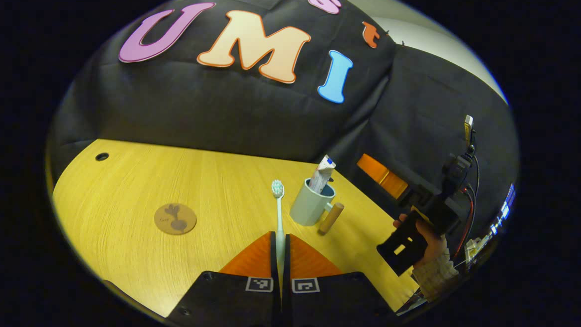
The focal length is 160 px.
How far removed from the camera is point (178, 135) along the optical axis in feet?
1.414

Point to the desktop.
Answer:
(129, 185)

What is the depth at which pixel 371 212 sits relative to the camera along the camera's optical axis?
1.647ft

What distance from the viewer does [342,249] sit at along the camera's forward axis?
11.48 inches

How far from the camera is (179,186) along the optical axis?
0.300 meters

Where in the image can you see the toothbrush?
(279,220)

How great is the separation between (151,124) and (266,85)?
0.412 metres

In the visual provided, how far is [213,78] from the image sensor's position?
0.385 metres

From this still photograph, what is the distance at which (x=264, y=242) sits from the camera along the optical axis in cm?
11.6

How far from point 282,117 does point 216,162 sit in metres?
0.295

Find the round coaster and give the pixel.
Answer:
[175, 218]

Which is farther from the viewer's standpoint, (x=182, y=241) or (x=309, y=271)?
(x=182, y=241)

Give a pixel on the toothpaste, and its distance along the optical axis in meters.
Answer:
(323, 174), 0.322 meters

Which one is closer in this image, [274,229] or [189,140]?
[274,229]

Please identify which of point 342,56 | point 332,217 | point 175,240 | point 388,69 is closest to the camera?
point 175,240

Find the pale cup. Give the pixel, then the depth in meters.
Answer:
[309,205], 0.311 meters

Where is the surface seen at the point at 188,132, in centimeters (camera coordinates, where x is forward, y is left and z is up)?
(44.3, 33.4, 12.3)

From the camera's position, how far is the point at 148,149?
36.7 cm

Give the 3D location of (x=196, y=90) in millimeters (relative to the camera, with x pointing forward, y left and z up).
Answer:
(380, 282, 260)

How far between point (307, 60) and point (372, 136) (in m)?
0.539

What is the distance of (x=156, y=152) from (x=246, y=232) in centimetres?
41.1

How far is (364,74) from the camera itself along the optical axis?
0.635 m
